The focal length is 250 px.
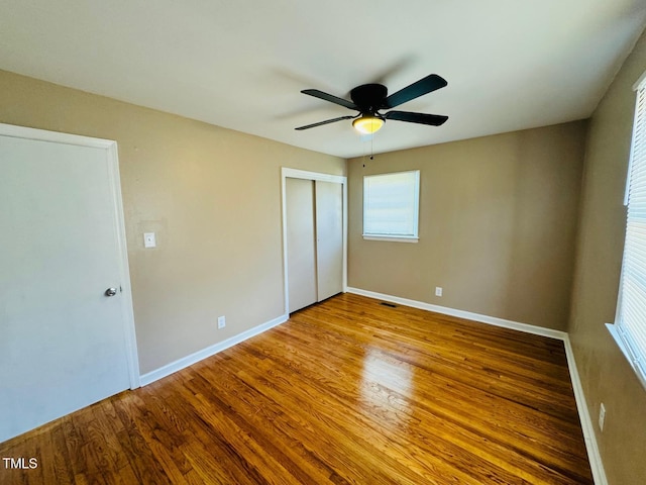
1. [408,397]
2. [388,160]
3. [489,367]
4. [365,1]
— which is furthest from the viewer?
[388,160]

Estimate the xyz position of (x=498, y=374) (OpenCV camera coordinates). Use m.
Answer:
(1.61, 1.21, 2.31)

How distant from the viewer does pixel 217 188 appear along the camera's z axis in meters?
2.67

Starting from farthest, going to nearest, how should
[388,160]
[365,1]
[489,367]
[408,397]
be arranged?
[388,160] > [489,367] > [408,397] > [365,1]

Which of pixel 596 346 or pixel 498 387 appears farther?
pixel 498 387

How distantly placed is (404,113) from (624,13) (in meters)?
1.06

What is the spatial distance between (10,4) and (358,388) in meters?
3.03

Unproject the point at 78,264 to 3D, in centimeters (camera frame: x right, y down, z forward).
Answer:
(-184, 16, 189)

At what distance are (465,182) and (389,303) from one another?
2.11 meters

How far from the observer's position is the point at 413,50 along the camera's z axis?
1.45 meters

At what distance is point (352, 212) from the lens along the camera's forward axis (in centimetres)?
452

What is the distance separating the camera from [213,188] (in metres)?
2.64

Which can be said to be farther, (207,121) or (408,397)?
(207,121)

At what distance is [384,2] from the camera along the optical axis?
1124 millimetres

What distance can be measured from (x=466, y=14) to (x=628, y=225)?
4.51 feet

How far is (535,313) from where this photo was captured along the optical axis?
301cm

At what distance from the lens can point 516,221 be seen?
3.04 metres

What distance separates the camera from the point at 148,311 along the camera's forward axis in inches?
88.6

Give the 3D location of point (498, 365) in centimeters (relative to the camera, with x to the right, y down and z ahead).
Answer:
(170, 119, 244)

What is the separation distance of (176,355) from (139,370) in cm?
30

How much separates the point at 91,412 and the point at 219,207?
1.97 meters

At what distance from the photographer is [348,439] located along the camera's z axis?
5.51 feet

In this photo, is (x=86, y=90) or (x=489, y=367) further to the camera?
(x=489, y=367)
